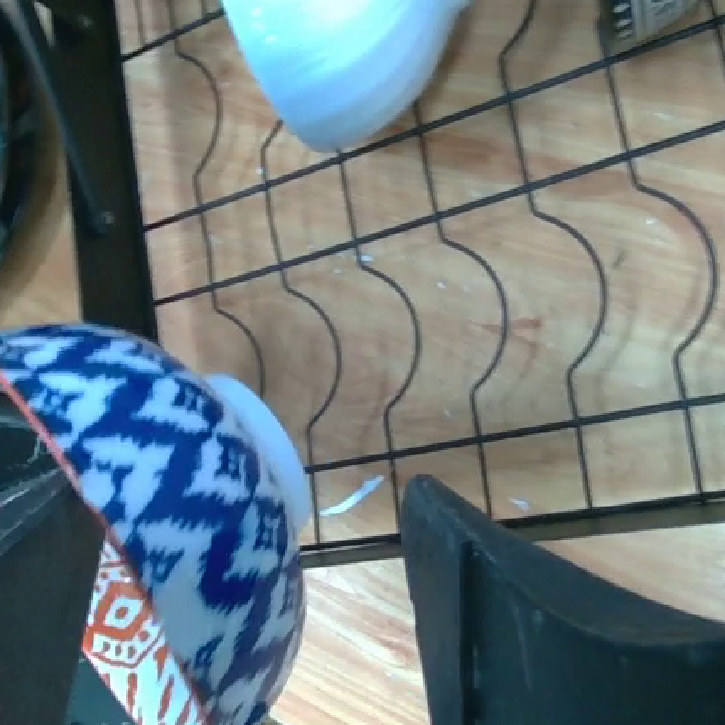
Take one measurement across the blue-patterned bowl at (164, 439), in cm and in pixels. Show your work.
Physical size ≈ 8.6 cm
Edges: (77, 325), (267, 709)
Apparent size = sqrt((267 - 77)^2 + (709 - 325)^2) = 428 px
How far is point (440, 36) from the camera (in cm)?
24.8
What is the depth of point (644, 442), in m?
0.264
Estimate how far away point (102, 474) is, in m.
0.124
